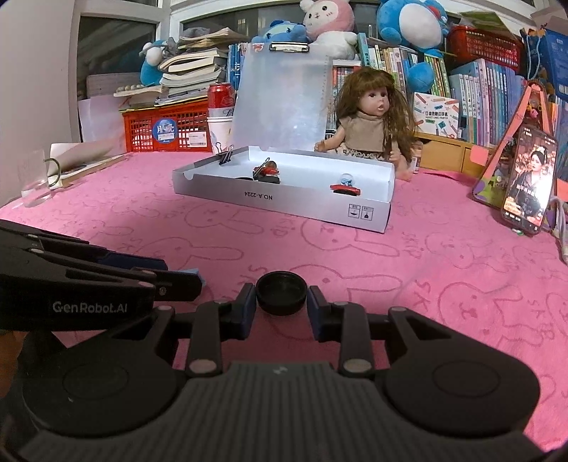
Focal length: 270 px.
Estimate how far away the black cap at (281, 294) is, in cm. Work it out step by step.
True size ≈ 2.8 cm
Opposite edges: (281, 270), (281, 315)
Apparent size = 315 − 270 = 45 px
Distance from the camera = focal length × true size ÷ apparent size = 270 × 2.8 ÷ 45 = 16.8 cm
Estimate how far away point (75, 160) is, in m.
0.513
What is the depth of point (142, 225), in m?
0.280
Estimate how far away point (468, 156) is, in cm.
49.5
